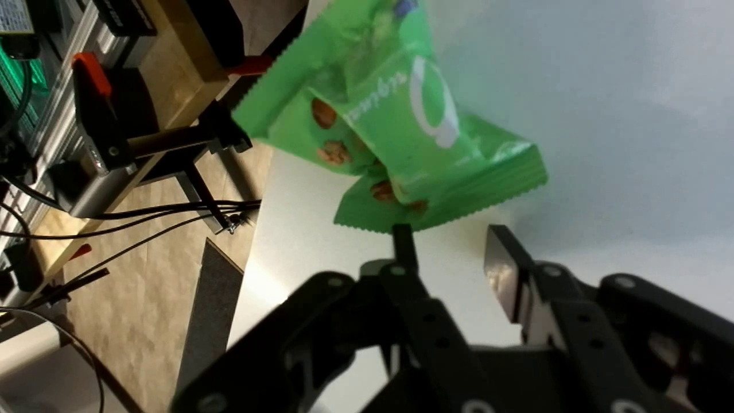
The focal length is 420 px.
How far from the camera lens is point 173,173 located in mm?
1571

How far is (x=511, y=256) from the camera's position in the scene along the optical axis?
13.8cm

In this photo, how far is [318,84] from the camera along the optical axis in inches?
5.93

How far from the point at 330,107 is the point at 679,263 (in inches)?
5.16

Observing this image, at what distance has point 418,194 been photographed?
0.16 meters

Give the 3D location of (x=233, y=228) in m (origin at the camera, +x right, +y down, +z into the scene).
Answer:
(-0.556, 0.094, 1.764)

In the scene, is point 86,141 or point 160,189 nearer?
point 86,141

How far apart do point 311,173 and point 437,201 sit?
0.08 meters

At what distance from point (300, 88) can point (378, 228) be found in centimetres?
6.3

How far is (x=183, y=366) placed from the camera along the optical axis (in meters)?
2.55

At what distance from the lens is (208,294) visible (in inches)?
83.46

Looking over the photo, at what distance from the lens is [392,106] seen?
0.14 m

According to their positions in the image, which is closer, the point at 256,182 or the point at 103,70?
the point at 103,70

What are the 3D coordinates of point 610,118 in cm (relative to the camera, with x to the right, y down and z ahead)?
(8.0, -2.9, 13.8)

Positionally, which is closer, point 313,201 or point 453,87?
point 453,87

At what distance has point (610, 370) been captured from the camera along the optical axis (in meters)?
0.08

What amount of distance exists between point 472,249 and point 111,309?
337.5 centimetres
